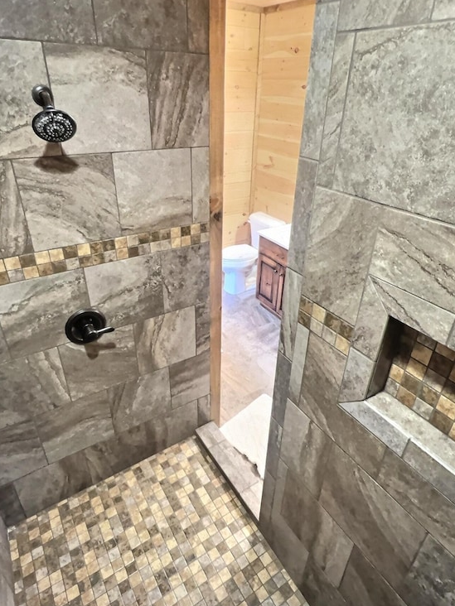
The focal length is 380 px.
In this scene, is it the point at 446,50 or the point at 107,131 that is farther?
the point at 107,131

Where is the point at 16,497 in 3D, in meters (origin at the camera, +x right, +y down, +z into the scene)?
(-0.93, 0.86, 1.69)

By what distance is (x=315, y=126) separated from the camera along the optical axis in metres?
0.95

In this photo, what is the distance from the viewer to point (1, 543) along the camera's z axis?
5.07 ft

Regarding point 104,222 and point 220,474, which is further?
point 220,474

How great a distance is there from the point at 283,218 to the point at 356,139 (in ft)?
8.83

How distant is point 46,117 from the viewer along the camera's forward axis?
1.05 metres

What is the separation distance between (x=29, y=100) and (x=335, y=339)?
1.14 metres

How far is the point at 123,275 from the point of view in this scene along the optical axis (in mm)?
1533

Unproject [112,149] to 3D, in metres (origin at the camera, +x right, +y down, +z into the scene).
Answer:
(-0.40, -0.54, 1.31)

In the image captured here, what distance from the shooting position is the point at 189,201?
157cm

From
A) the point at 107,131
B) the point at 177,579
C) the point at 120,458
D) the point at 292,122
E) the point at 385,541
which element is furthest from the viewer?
the point at 292,122

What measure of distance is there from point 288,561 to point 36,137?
6.04 ft

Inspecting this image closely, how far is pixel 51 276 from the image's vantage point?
54.0 inches

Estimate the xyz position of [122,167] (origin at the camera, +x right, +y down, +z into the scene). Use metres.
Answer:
(-0.38, -0.49, 1.36)

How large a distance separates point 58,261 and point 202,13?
1.02m

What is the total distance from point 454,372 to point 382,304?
0.22 m

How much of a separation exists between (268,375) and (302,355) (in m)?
1.64

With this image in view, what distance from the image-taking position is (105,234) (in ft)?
4.68

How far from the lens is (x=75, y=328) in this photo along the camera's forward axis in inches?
58.7

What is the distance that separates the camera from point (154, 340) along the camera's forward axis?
176 cm

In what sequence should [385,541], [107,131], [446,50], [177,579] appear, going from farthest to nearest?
[177,579] → [107,131] → [385,541] → [446,50]

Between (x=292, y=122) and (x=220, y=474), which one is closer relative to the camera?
(x=220, y=474)
